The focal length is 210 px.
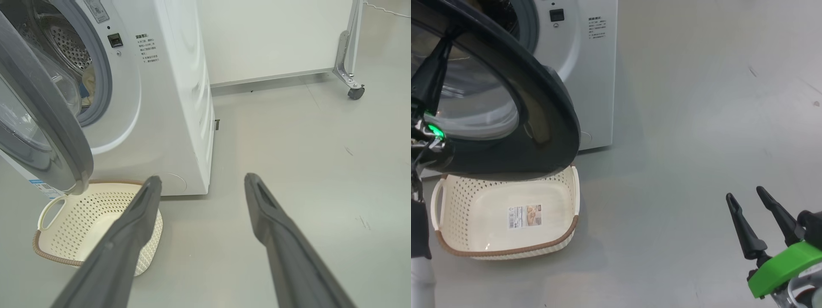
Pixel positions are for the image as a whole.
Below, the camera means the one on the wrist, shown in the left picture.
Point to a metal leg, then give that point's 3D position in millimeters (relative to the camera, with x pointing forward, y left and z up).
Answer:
(344, 55), at (967, -642, 457)

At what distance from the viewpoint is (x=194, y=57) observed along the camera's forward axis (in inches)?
22.44

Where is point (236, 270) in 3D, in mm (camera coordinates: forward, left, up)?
(496, -71, -273)

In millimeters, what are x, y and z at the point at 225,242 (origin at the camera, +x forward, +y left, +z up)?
(550, -51, -228)

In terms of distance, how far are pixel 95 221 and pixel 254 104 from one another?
0.825m

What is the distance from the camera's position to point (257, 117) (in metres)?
0.937

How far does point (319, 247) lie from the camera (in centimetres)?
49.9

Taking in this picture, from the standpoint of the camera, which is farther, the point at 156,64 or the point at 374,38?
the point at 374,38

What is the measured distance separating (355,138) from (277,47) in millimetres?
520

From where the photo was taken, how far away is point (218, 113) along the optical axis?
3.318ft

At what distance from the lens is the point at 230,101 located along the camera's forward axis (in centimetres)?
107.5

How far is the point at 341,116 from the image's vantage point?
0.849 m

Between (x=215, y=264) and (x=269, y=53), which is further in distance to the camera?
(x=269, y=53)

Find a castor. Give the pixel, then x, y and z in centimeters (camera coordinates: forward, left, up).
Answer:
(355, 93), at (89.6, -64.1, 26.1)

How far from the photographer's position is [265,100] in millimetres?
1031

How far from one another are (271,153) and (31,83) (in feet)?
2.276

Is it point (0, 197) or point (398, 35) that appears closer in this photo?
point (0, 197)

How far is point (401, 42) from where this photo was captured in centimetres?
127.0

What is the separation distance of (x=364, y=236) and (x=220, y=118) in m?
0.673
